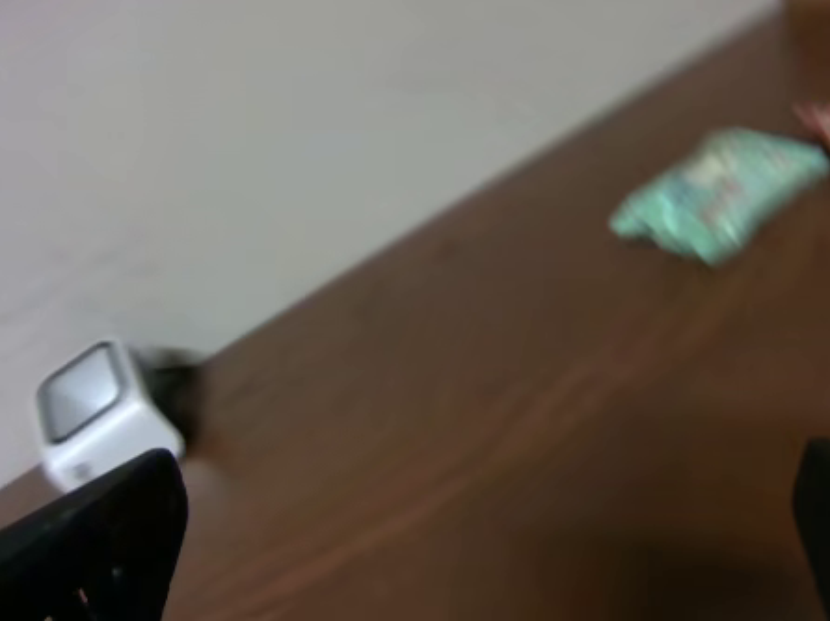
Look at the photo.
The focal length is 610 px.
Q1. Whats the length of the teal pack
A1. about 0.122 m

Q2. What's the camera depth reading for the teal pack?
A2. about 0.394 m

